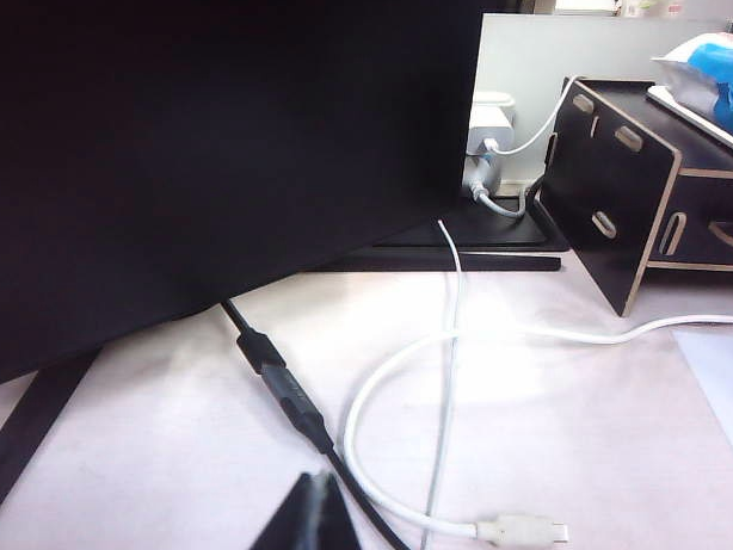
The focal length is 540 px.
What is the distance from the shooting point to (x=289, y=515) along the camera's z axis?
0.08 metres

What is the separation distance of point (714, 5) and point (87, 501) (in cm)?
82.5

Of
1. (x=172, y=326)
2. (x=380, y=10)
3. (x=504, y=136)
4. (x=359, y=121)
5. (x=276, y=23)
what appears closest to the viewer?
(x=276, y=23)

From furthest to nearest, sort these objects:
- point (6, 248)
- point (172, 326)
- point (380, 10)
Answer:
point (172, 326) > point (380, 10) > point (6, 248)

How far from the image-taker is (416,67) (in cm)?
30.9

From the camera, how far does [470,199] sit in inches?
20.43

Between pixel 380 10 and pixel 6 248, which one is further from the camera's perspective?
pixel 380 10

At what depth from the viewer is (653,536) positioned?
0.789 feet

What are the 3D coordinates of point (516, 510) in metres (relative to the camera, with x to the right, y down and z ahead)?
(0.069, 0.109, 0.251)

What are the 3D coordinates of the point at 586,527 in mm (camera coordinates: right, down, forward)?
(99, 114, 244)

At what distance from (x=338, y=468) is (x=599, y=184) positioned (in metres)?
0.28

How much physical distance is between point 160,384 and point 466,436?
174 mm

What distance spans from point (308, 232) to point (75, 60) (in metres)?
0.15

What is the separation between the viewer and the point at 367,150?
0.32 m

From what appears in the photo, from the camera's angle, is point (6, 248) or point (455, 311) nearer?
point (6, 248)

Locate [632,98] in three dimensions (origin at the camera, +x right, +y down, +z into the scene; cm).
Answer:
(21.4, -14.3, 43.7)

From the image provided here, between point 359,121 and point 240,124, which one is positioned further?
point 359,121

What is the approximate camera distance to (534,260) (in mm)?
433

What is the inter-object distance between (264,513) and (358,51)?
229 mm

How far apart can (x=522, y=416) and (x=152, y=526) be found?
7.56 inches

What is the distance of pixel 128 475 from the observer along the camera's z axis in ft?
0.86

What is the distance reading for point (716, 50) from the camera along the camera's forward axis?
1.202 ft

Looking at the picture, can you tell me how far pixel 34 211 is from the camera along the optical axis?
0.725 feet
